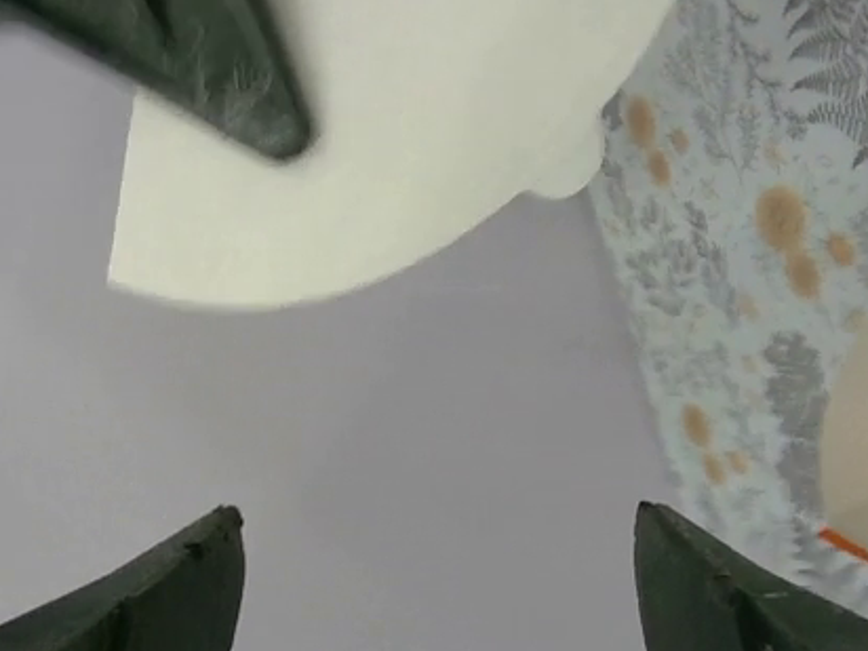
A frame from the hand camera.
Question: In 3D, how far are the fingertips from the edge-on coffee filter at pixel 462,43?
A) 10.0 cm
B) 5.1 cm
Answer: A) 10.0 cm

